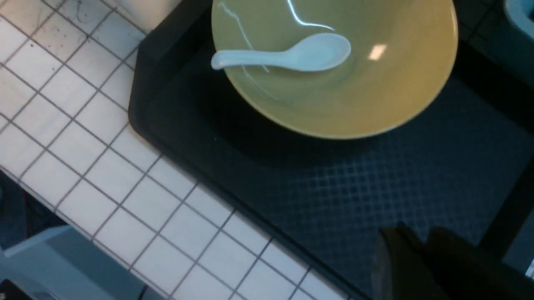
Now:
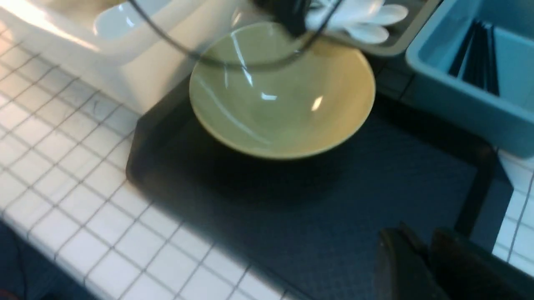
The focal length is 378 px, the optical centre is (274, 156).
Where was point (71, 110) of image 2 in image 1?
[47, 11]
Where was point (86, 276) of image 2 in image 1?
[93, 236]
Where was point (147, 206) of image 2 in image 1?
[157, 159]
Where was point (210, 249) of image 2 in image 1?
[231, 214]
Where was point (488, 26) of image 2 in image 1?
out of view
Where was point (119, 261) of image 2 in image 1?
[128, 220]
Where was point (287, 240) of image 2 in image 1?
[315, 212]
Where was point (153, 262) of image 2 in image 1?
[168, 225]
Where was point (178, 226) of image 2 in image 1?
[194, 186]
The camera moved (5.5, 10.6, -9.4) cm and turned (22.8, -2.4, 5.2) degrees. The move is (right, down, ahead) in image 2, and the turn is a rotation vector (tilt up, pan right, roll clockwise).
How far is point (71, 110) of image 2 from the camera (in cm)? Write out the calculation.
In image 1: (47, 11)
Lens distortion: small
With the camera's turn undone = (47, 11) rotated by (-22.8, 2.4, -5.2) degrees = (75, 188)
Parallax in y = 188 − 110 = 78 px
Pixels from centre = 188 − 156 = 32 px
Depth = (focal length × move down − pixels from centre × move ahead) ÷ parallax = (378 × 10.6 − 32 × (-9.4)) ÷ 78 = (4006.8 − (-300.8)) ÷ 78 = 4307.6 ÷ 78 = 55.2 cm
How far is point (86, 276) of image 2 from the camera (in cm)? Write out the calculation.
In image 1: (93, 236)
Lens distortion: small
With the camera's turn undone = (93, 236) rotated by (-22.8, 2.4, -5.2) degrees = (96, 434)
Parallax in y = 434 − 276 = 158 px
Pixels from centre = 434 − 156 = 278 px
Depth = (focal length × move down − pixels from centre × move ahead) ÷ parallax = (378 × 10.6 − 278 × (-9.4)) ÷ 158 = (4006.8 − (-2613.2)) ÷ 158 = 6620 ÷ 158 = 41.9 cm
